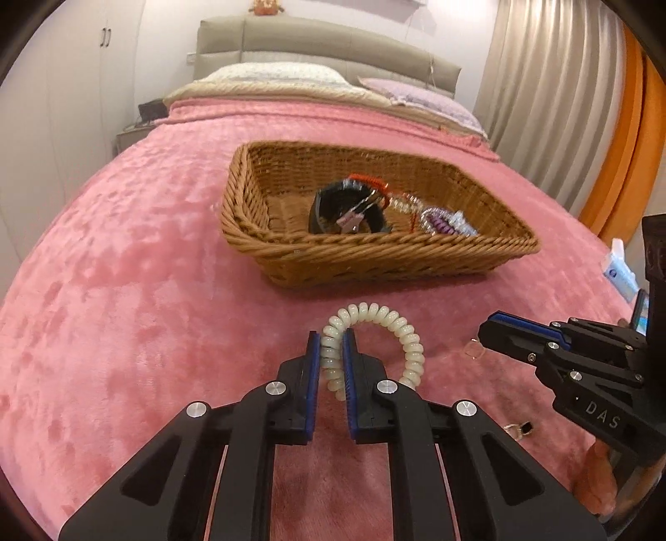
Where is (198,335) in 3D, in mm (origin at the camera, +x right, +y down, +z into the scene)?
(-81, 36, 136)

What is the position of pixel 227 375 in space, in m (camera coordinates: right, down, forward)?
(-0.058, 0.054, 0.123)

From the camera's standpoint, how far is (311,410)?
2.89 inches

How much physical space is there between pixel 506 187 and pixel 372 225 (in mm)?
702

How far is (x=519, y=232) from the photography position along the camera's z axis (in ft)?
0.720

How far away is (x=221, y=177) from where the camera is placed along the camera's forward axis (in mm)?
297

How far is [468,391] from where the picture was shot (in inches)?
5.44

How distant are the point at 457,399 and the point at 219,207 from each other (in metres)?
0.270

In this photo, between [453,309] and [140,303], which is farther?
[453,309]

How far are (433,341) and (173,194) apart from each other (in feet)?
1.012

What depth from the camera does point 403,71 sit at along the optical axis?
1.314 m

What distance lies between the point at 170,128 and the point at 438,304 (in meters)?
0.796

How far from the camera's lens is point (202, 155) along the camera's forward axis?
0.363 m

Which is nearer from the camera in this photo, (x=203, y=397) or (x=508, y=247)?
(x=203, y=397)

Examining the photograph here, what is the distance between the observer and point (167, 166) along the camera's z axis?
0.317 m

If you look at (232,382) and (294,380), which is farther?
(232,382)

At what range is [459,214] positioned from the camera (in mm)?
258

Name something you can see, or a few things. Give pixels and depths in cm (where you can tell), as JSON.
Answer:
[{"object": "cream coil bracelet", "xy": [399, 328]}, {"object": "headboard", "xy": [325, 50]}, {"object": "pink bedspread", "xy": [124, 291], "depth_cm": 14.3}, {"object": "tissue pack", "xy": [620, 271]}]
